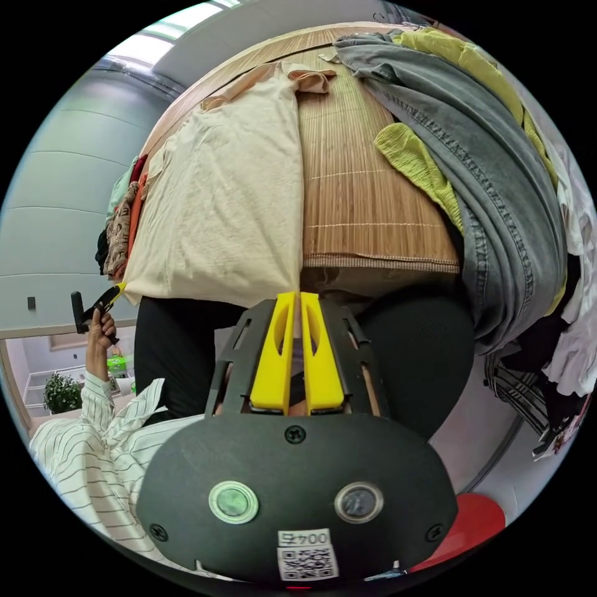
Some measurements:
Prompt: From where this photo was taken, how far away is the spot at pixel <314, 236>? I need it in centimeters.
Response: Roughly 19 cm.

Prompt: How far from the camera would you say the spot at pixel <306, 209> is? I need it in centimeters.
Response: 19 cm from the camera.

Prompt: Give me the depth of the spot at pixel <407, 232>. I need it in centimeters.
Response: Around 14 cm.

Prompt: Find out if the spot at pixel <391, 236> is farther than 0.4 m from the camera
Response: no

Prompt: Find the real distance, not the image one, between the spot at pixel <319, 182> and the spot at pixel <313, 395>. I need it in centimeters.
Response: About 22 cm, straight-line.

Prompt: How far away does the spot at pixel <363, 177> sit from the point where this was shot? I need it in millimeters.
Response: Roughly 159 mm from the viewpoint.

